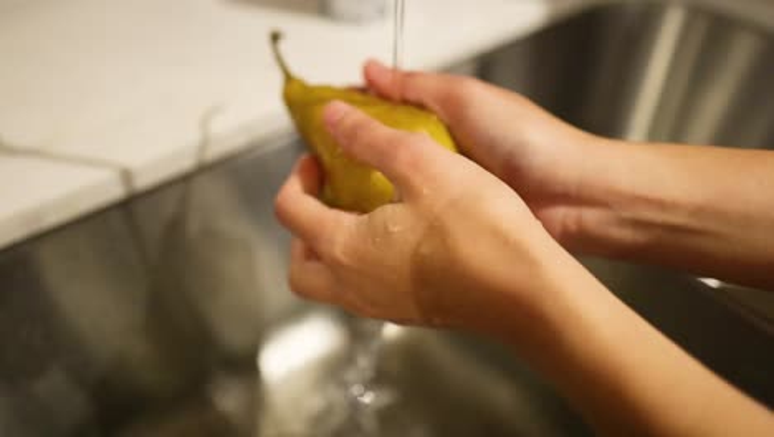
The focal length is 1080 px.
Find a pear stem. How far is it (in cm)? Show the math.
Location: (280, 55)
Opposite edges: (273, 30), (288, 80)
Apparent size = √((288 - 273)² + (80 - 30)²) = 52 px
Physical size ≈ 2.4 cm
Depth = focal length × physical size / apparent size = 1080 × 2.4 / 52 = 49.8 cm
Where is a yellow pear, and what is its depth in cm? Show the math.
Location: (333, 161)
Opposite edges: (272, 47), (394, 189)
Apparent size = √((394 - 272)² + (189 - 47)²) = 187 px
Physical size ≈ 8.6 cm
Depth = focal length × physical size / apparent size = 1080 × 8.6 / 187 = 49.7 cm
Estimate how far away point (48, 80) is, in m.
0.564
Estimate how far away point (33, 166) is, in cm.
51.5
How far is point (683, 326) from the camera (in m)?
0.582
